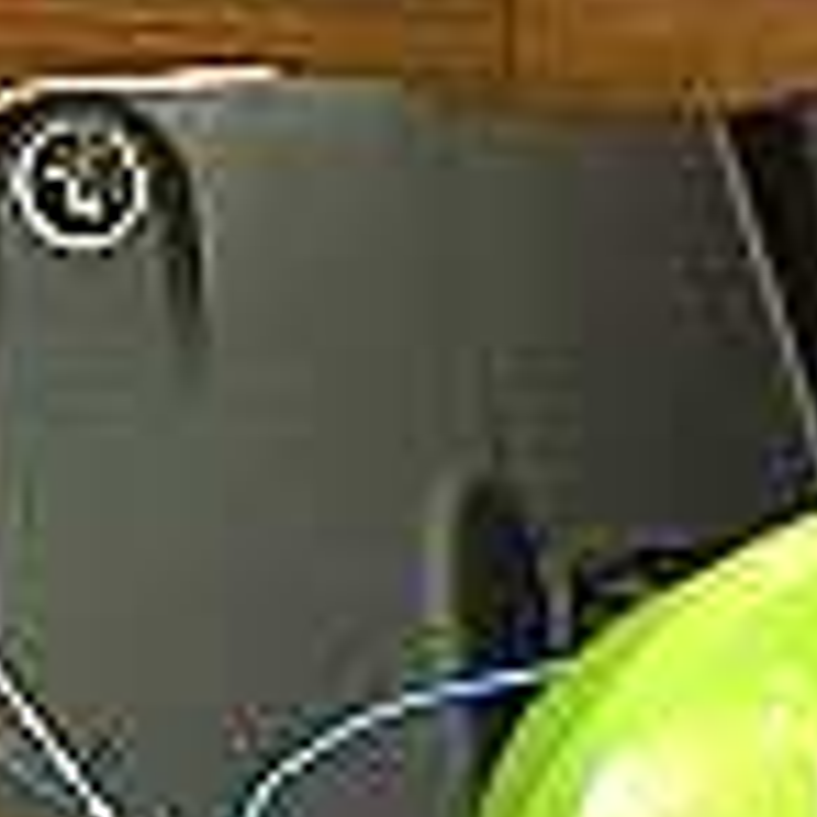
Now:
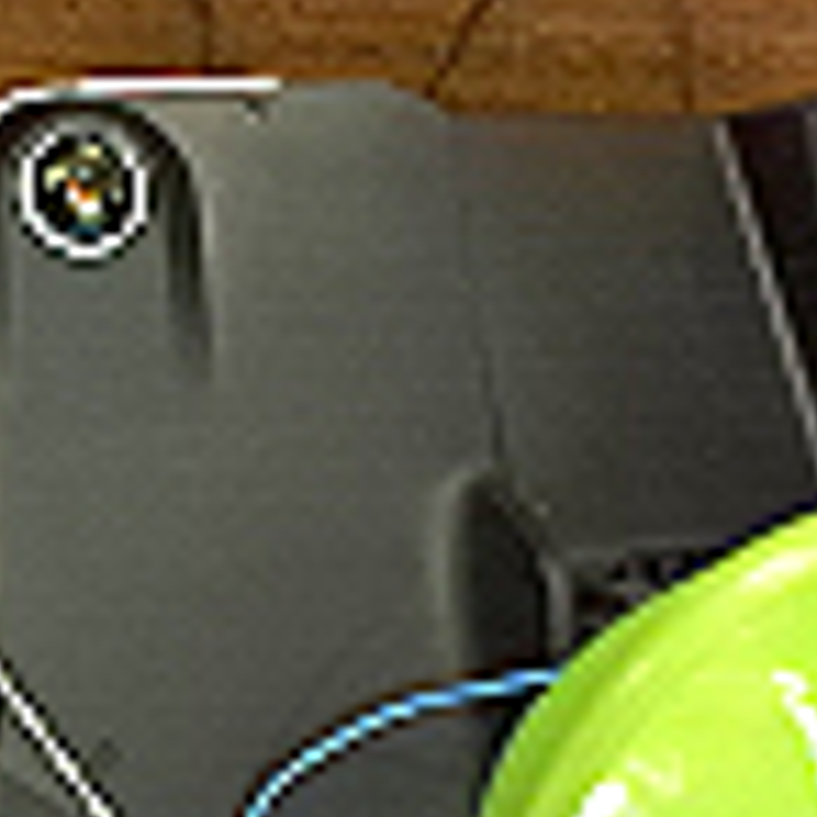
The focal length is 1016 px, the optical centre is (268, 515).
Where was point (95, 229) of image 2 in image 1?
moved
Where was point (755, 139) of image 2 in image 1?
on the gripper
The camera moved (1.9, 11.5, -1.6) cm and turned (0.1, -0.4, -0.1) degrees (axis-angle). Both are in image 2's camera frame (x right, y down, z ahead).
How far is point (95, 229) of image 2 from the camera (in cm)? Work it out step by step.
In image 1: it moved, so can't triangulate
Depth ≈ 43.6 cm
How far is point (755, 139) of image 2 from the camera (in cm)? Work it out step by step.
In image 1: it moves with the camera, so can't triangulate
Depth ≈ 54.2 cm
